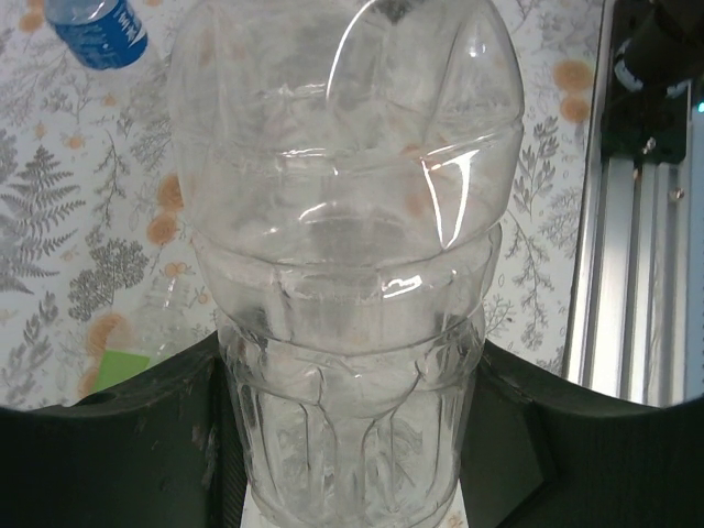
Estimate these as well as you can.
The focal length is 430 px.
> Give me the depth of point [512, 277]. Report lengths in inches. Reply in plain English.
The depth of point [512, 277] is 14.6 in.
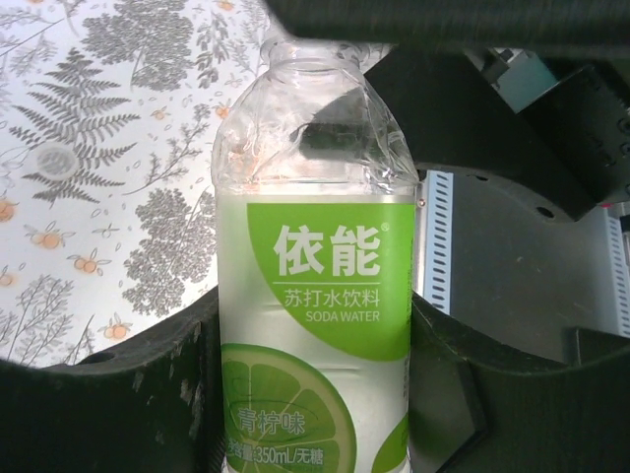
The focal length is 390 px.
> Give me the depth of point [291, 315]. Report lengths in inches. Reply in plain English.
The depth of point [291, 315] is 3.7 in.
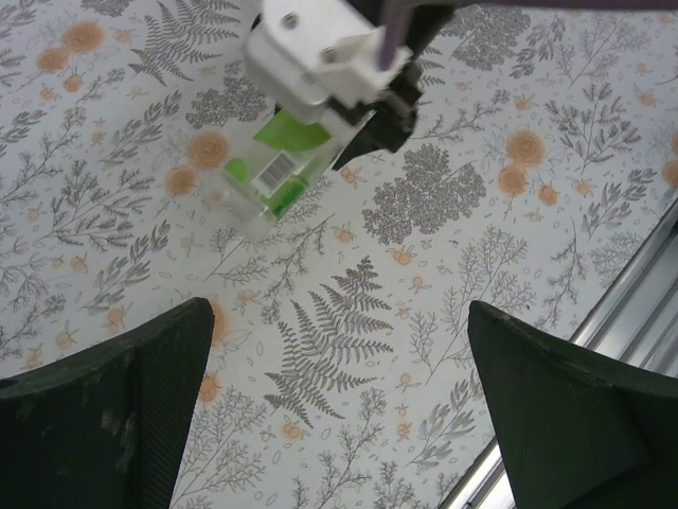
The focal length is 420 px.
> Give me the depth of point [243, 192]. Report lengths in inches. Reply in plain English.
The depth of point [243, 192] is 11.5 in.
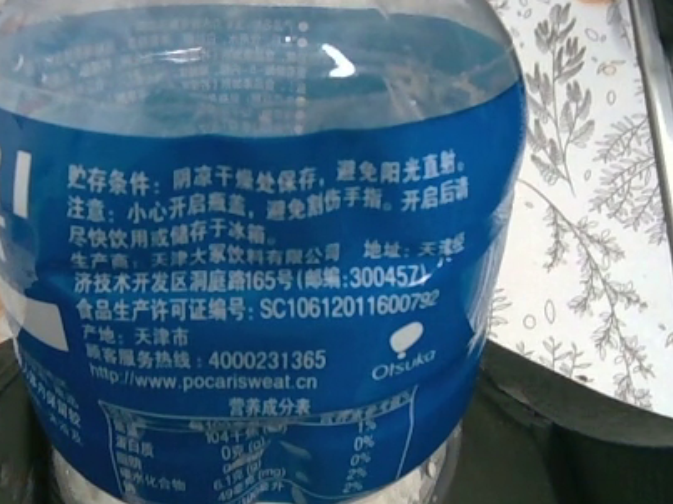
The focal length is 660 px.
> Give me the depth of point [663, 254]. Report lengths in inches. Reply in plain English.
The depth of point [663, 254] is 13.5 in.
